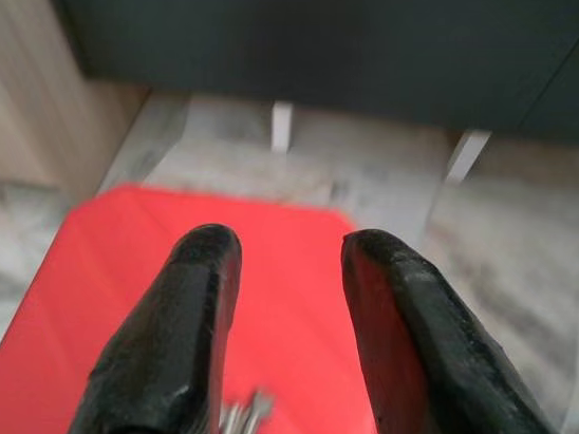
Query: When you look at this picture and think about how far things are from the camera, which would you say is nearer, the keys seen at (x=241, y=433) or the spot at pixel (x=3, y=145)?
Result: The keys seen at (x=241, y=433).
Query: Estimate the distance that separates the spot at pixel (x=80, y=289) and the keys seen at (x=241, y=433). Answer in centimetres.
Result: 14.9 centimetres.
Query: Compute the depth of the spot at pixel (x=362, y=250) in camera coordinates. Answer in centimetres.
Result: 8.7 centimetres.
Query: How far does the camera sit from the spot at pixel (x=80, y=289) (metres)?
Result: 0.293 metres.
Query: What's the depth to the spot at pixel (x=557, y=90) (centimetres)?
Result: 66.5 centimetres.
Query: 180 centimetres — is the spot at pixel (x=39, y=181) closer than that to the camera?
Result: Yes.
